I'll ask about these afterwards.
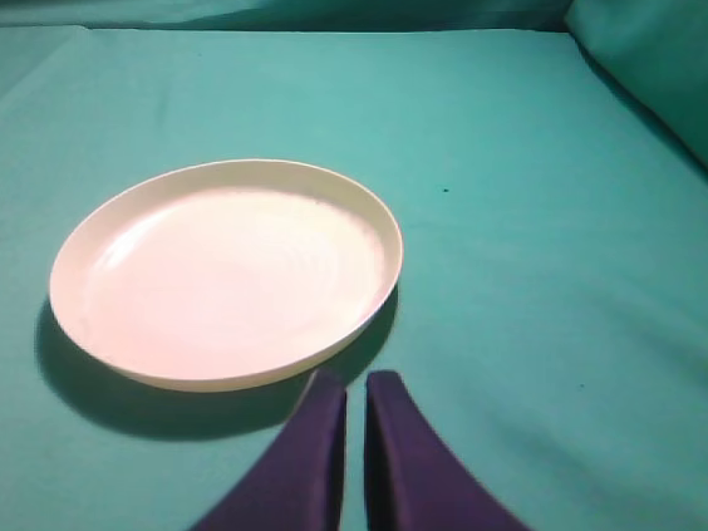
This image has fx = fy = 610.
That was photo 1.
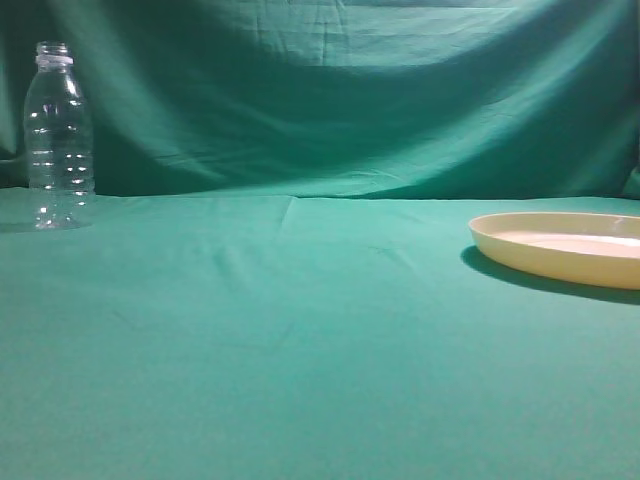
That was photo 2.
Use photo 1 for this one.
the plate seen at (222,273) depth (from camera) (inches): 14
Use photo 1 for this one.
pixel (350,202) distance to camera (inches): 15
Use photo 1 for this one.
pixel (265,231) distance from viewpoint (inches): 15
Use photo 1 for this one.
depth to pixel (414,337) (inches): 12
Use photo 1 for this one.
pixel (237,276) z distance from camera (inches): 14
